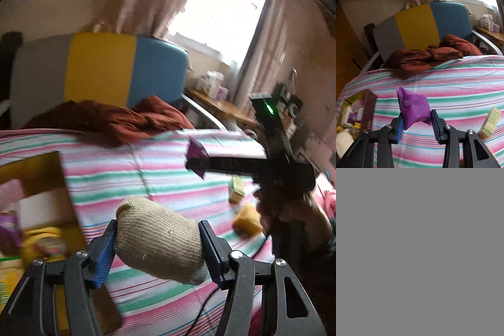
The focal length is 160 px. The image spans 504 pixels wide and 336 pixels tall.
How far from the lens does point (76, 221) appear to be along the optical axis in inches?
7.95

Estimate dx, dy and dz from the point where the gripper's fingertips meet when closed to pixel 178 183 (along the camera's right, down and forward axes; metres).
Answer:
(0.030, -0.012, 0.212)

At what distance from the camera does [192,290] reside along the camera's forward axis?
17.1cm

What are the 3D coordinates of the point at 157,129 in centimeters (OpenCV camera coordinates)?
(-3.0, -11.2, 45.0)

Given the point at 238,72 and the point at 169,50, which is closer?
the point at 169,50

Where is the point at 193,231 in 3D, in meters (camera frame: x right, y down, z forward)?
(0.018, 0.044, 0.103)

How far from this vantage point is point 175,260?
0.086 meters

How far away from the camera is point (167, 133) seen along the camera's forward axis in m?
0.475

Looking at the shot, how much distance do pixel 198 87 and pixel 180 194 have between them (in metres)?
1.305

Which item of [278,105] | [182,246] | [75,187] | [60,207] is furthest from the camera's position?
[278,105]

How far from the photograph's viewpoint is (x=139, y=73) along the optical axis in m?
0.815

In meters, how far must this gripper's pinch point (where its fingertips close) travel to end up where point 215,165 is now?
0.087

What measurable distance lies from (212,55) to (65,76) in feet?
4.203

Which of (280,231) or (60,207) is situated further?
(60,207)

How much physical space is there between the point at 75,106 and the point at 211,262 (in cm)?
47.4

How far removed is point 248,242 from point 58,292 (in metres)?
0.338

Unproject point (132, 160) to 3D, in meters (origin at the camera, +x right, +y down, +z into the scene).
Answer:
(-0.080, -0.017, 0.349)

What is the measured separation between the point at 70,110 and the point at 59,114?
7.0 centimetres

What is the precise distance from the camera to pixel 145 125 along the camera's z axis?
44.3 cm

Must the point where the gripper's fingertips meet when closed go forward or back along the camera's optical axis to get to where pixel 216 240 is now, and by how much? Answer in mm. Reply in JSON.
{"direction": "back", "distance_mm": 40}

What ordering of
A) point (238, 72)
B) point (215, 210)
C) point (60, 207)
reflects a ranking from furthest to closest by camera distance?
point (238, 72), point (215, 210), point (60, 207)

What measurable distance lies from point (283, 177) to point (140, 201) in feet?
0.446

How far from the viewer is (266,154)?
146 mm

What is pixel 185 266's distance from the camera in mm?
86

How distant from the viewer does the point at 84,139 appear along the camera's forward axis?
0.358 meters

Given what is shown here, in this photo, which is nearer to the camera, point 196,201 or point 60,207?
point 60,207

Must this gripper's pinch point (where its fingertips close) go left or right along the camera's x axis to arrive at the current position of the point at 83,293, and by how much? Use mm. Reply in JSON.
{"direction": "left", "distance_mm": 25}
